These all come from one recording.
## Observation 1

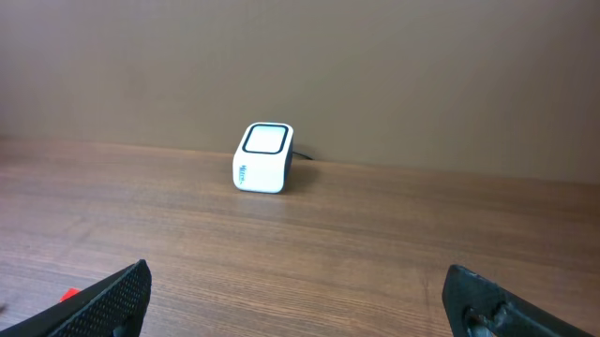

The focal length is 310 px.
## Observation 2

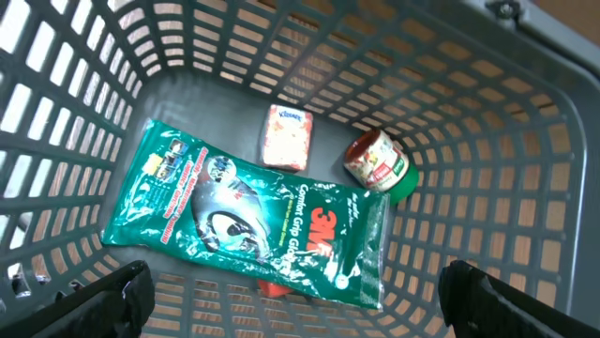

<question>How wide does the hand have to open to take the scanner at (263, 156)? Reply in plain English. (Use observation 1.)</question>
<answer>About 9.5 centimetres, judging by the image.</answer>
